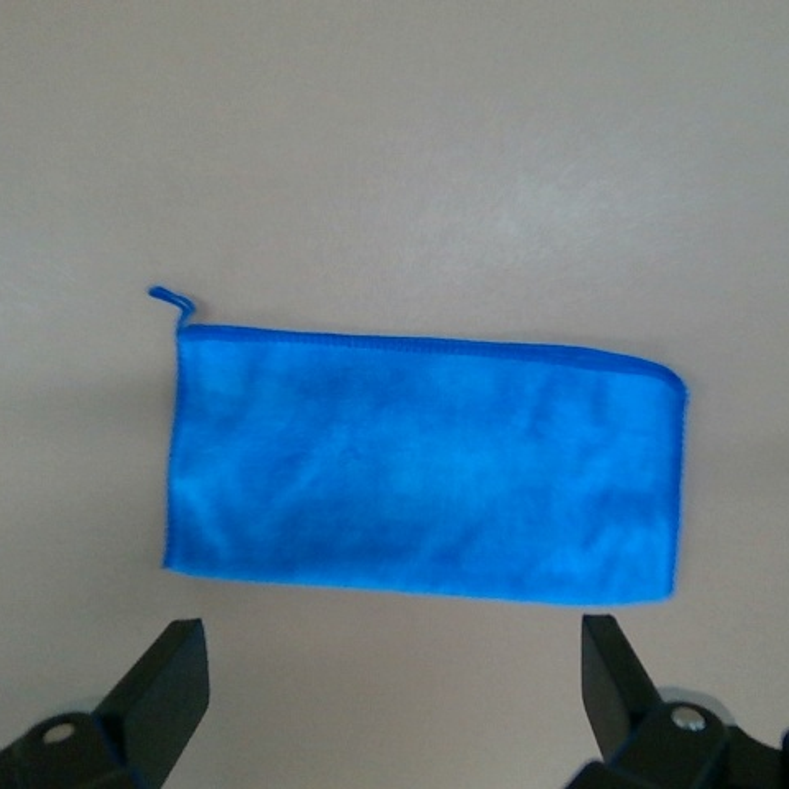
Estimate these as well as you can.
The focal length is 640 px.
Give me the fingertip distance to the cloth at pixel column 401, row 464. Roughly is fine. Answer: The distance separating the cloth at pixel column 401, row 464 from the fingertips is 0.20 meters.
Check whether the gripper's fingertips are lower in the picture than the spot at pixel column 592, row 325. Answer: Yes.
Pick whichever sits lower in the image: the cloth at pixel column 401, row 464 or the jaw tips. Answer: In the image, the jaw tips appear lower than the cloth at pixel column 401, row 464.
